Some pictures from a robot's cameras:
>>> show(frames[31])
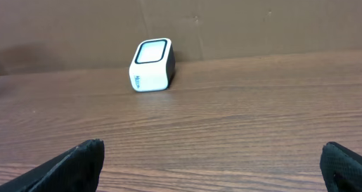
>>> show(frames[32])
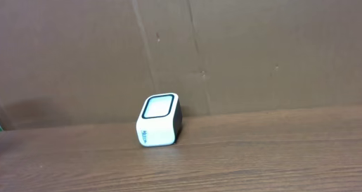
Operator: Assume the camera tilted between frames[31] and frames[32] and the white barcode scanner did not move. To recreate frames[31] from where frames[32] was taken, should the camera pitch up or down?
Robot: down
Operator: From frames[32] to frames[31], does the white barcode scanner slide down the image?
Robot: no
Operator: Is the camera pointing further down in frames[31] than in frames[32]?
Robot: yes
